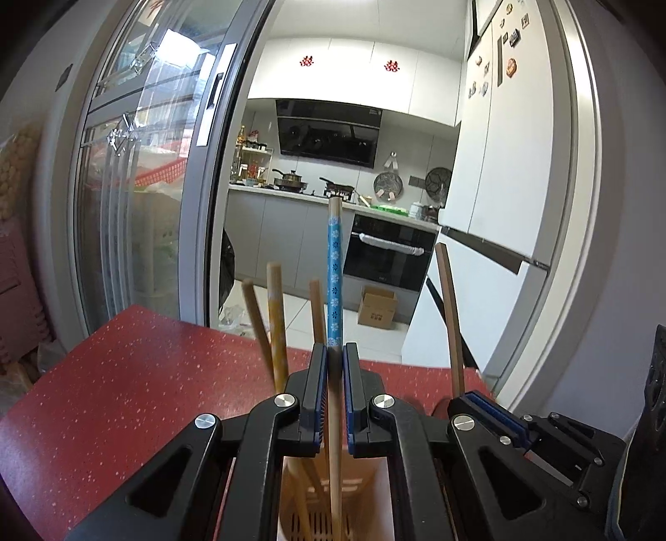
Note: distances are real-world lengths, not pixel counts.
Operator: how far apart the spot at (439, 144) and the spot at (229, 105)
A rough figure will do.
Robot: Roughly 2.15 meters.
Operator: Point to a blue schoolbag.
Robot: The camera can't see the blue schoolbag from here.
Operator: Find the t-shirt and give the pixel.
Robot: I can't spot any t-shirt.
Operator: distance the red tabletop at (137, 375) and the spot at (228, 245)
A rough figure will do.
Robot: Roughly 0.64 meters.
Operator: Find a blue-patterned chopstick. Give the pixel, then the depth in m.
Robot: (334, 266), 0.14 meters
